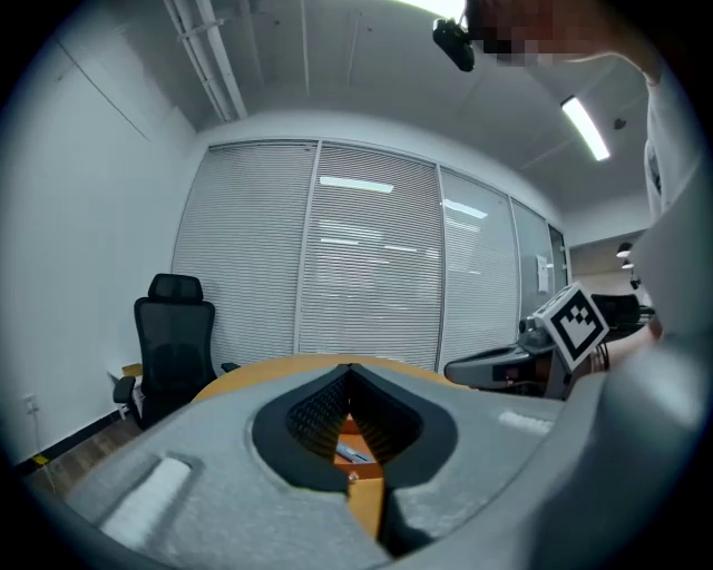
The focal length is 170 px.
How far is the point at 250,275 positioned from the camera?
3.537ft

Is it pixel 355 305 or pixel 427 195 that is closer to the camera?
pixel 355 305

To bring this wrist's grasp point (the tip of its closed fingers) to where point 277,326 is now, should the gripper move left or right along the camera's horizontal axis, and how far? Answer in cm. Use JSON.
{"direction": "left", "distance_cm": 54.3}

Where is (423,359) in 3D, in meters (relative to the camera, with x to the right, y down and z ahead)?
(0.547, 0.613, 1.219)

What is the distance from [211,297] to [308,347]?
0.820m

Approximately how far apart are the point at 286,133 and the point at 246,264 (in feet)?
4.062

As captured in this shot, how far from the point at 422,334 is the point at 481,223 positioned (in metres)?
1.253

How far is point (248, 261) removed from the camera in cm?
108.3

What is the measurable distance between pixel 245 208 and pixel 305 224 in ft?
1.678

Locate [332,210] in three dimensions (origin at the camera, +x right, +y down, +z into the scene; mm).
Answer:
(-167, -528, 1179)

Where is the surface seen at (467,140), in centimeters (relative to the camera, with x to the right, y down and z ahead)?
(137.4, -174.2, 146.5)

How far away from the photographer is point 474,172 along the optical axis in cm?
144.3

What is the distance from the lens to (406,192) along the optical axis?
1283mm

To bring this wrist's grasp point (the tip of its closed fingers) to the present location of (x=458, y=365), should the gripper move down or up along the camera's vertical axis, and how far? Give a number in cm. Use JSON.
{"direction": "down", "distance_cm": 4.6}

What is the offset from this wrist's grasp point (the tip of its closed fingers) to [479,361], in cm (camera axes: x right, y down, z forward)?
(13.0, 3.5, 4.2)

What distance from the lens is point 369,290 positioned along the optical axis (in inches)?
46.61

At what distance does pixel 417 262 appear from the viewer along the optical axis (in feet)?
4.112

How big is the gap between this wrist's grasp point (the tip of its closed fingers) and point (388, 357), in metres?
1.203

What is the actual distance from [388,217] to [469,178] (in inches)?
44.86

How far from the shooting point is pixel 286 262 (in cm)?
112.0

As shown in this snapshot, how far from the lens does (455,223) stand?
1336 mm

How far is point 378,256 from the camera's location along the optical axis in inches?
47.58

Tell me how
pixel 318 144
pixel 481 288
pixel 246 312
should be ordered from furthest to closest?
1. pixel 481 288
2. pixel 318 144
3. pixel 246 312

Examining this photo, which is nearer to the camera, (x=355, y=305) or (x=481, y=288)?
(x=355, y=305)

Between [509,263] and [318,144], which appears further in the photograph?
[509,263]

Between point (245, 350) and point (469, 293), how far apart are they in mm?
1857

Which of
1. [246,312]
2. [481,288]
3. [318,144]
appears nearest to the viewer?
[246,312]
